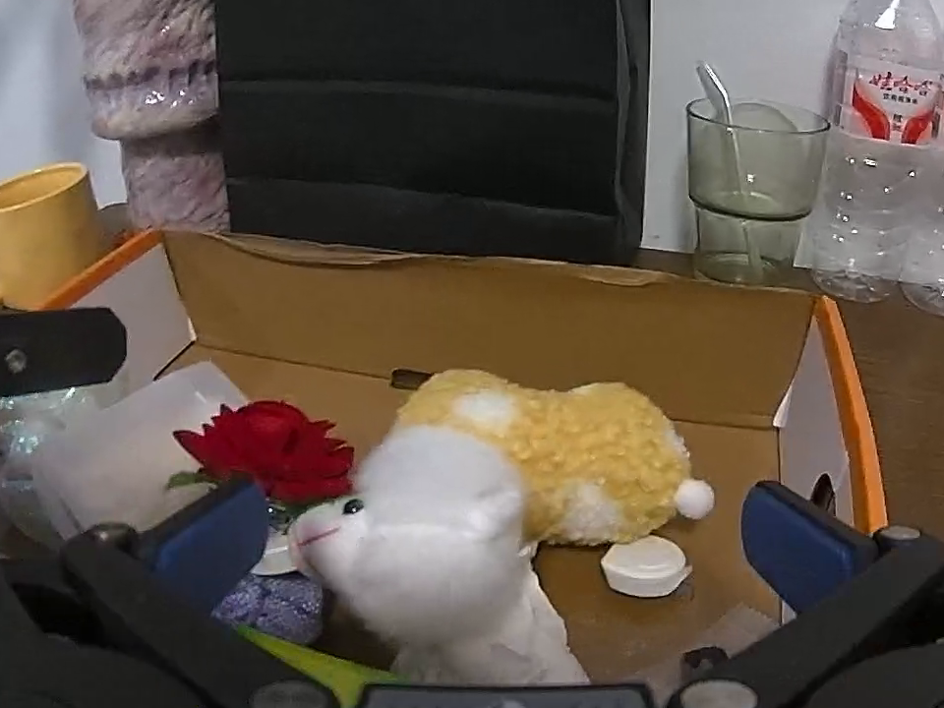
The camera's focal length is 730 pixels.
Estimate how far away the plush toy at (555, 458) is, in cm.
25.0
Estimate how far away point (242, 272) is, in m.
0.354
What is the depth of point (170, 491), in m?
0.218
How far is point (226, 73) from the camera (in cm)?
41.8
